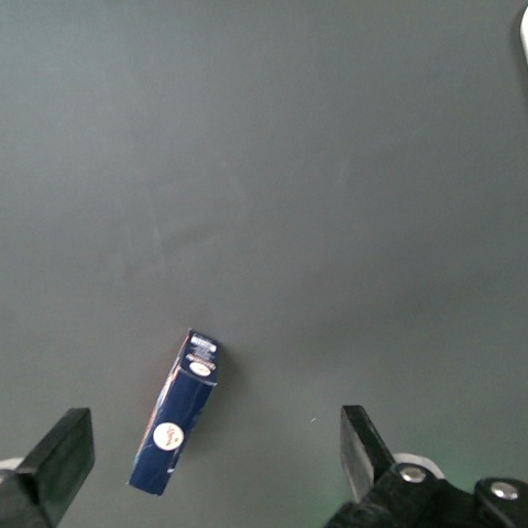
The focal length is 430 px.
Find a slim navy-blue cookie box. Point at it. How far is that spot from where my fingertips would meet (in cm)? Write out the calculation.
Where the fingertips would meet: at (212, 406), depth ~ 16.3 cm
Slim navy-blue cookie box: at (177, 413), depth ~ 44.5 cm
Ahead = object depth - fingertip depth = 44.5 - 16.3 = 28.2 cm
Right of the fingertips ~ -5.7 cm
Down from the fingertips ~ 9.7 cm
Distance = sqrt(ahead**2 + right**2 + down**2) = sqrt(28.2**2 + (-5.7)**2 + 9.7**2) = 30.4 cm
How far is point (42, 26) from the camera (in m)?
0.49
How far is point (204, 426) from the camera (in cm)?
60.1
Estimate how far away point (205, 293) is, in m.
0.56
